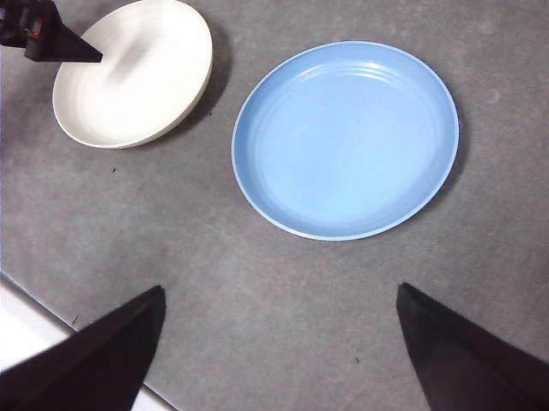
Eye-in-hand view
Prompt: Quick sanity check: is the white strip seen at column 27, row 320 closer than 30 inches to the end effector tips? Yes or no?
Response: yes

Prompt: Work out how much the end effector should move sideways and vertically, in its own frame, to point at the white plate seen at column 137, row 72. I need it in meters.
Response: left 0.168 meters, up 0.052 meters

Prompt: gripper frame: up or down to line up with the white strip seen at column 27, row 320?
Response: down

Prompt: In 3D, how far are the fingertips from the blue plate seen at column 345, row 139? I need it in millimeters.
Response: 265 millimeters

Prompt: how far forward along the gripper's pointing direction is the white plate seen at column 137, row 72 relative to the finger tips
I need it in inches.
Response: 14.8 inches

